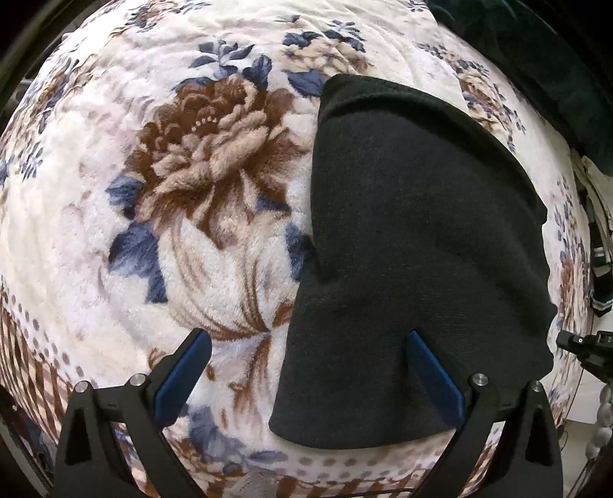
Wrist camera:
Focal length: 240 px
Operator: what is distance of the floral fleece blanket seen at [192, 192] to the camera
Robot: I'd estimate 13.9 cm.
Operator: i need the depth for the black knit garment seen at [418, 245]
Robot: Roughly 12.3 cm.
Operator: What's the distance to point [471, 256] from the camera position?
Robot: The depth is 12.2 cm.
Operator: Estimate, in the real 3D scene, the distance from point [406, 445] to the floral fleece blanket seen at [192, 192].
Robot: Estimated: 25.1 cm.
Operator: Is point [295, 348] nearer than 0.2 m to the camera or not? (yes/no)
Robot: Yes.
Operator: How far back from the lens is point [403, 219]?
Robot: Its depth is about 12.5 cm.
